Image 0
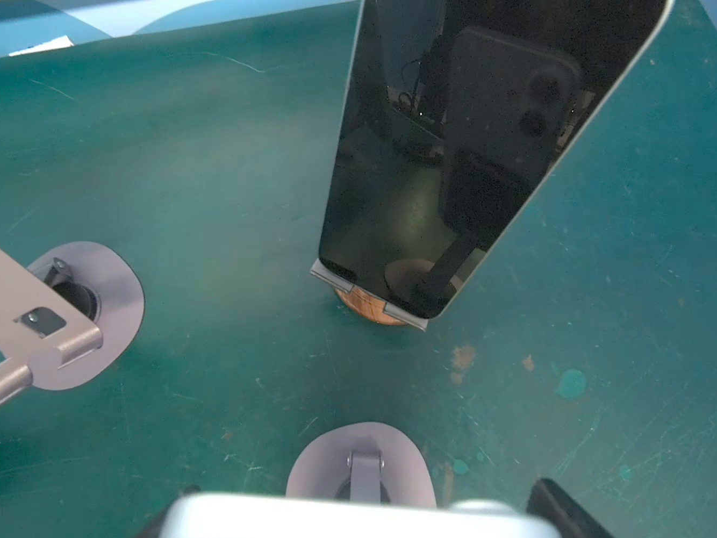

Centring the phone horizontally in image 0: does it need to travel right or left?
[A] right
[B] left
B
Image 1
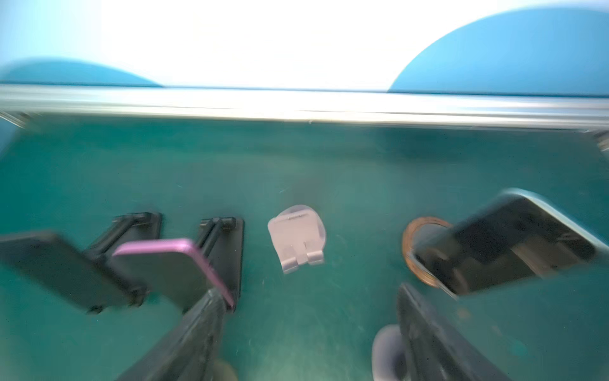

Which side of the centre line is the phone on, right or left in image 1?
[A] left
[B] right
B
